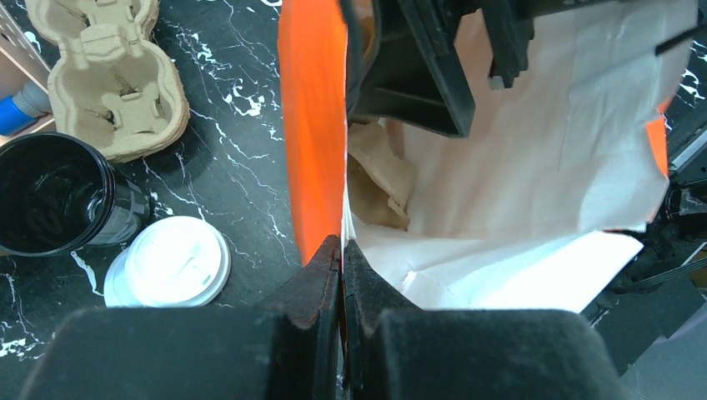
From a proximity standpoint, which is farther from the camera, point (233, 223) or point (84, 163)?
point (233, 223)

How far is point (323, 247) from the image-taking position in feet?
0.420

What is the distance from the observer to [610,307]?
371 mm

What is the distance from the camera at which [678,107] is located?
0.419 m

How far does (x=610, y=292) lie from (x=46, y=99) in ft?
1.953

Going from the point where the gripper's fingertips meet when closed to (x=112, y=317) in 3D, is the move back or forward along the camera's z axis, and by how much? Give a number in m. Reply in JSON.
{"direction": "back", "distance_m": 0.117}

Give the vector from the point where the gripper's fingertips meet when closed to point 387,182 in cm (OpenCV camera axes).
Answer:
(3.4, -3.4, 13.7)

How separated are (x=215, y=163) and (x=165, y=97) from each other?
0.077 m

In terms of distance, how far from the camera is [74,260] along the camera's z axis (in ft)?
1.119

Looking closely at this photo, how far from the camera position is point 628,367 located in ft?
1.194

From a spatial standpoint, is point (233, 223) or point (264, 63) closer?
point (233, 223)

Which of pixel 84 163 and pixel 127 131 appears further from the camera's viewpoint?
pixel 127 131

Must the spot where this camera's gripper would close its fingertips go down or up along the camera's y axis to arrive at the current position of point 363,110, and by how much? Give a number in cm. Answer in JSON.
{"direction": "up", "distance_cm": 7.1}

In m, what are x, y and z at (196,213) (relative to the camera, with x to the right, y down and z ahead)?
(-0.150, 0.010, 0.358)

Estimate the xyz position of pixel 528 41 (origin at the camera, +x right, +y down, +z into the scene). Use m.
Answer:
(0.077, -0.069, 0.152)

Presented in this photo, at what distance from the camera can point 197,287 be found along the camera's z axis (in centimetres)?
32.6

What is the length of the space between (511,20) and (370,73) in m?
0.066

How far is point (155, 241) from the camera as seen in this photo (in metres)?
0.329

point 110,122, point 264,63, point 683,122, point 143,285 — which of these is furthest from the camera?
point 683,122

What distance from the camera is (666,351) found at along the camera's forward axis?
37.0 cm

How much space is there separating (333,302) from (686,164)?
1.673 ft

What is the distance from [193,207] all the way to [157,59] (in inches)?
5.50

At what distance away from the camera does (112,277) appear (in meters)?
0.328

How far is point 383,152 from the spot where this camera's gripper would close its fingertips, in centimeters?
15.6

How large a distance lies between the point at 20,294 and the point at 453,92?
0.415m

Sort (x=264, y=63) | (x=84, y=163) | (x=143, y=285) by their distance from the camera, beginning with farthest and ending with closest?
(x=264, y=63) → (x=143, y=285) → (x=84, y=163)

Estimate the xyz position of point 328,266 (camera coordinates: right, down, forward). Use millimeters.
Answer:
(-6, 19, 109)
